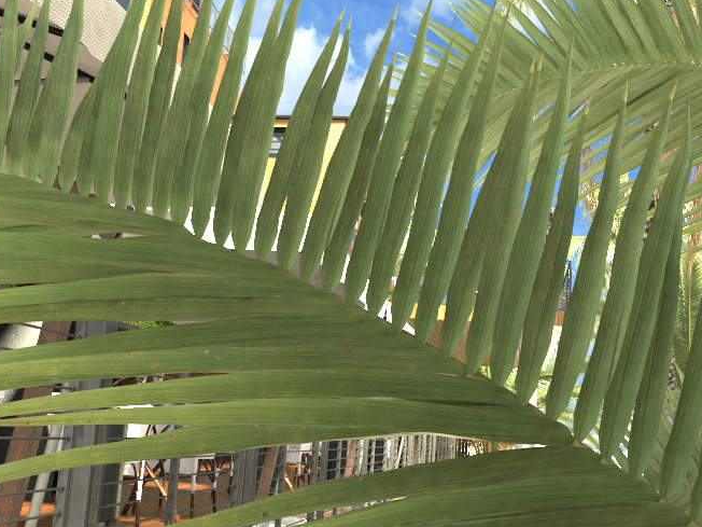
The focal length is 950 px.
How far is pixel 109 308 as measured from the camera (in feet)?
1.56

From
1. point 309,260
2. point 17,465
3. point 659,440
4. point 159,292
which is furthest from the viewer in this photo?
point 659,440

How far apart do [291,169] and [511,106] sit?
116cm

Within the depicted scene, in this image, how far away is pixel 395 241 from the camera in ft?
2.04

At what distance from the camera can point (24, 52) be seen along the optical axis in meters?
3.85

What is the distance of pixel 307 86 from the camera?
2.44 feet

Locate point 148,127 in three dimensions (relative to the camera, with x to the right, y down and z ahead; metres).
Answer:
(-0.15, -0.10, 0.71)

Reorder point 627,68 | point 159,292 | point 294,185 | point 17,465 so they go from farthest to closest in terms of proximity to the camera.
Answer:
point 627,68 > point 294,185 > point 159,292 > point 17,465

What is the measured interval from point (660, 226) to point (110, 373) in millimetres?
373

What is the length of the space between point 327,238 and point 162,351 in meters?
0.21

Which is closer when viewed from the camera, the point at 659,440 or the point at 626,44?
the point at 626,44

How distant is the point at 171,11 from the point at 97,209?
28cm

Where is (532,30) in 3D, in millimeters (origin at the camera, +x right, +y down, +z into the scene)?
(325, -417, 1721)

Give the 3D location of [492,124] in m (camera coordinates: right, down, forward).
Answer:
(0.26, -0.25, 1.75)

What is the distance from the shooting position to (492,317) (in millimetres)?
571

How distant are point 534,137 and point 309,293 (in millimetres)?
1136

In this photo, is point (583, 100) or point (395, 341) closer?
point (395, 341)

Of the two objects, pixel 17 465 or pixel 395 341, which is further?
pixel 395 341

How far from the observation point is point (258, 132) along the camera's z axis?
0.68m

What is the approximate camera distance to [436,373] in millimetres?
516

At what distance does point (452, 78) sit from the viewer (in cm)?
194

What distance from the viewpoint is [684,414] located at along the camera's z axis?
0.53 meters

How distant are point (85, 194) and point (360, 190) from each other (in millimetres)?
201
